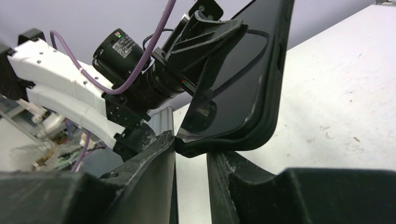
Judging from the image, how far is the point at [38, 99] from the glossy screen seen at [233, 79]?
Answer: ~42.5 centimetres
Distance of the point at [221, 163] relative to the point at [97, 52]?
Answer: ~25.9 centimetres
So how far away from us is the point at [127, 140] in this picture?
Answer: ~42.1 centimetres
